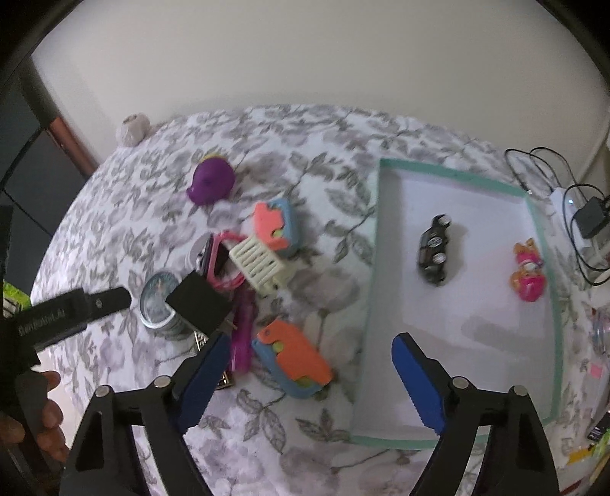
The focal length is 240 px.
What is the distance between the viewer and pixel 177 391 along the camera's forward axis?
2.52 inches

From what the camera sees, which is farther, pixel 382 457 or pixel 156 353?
pixel 156 353

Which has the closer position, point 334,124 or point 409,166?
point 409,166

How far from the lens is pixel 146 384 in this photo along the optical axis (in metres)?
0.196

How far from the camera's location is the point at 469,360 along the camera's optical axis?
0.168 metres

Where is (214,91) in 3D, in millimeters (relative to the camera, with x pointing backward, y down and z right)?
(-432, -450, -239)

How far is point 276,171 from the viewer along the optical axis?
11.90 inches

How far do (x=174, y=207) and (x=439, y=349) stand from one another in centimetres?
38.5

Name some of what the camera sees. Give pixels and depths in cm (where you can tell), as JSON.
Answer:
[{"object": "tray", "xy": [554, 323]}, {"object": "pink strap", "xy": [225, 263], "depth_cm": 24.8}, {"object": "magenta stick", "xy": [244, 332], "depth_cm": 20.4}, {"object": "round tin", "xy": [158, 305], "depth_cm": 20.7}, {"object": "dark toy car", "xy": [434, 249], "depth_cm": 18.8}, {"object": "black block", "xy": [200, 302], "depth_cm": 18.3}]

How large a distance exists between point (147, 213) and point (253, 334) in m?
0.285

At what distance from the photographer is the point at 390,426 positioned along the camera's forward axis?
0.516ft

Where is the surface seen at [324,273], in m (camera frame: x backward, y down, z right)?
(-0.229, 0.004, 0.015)

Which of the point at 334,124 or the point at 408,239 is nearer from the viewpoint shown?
the point at 408,239

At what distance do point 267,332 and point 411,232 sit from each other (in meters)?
0.175

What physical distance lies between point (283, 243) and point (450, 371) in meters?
0.200

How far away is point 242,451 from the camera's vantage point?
16.1 cm

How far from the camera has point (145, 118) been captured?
1.481ft

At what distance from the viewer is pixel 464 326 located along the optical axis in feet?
0.598
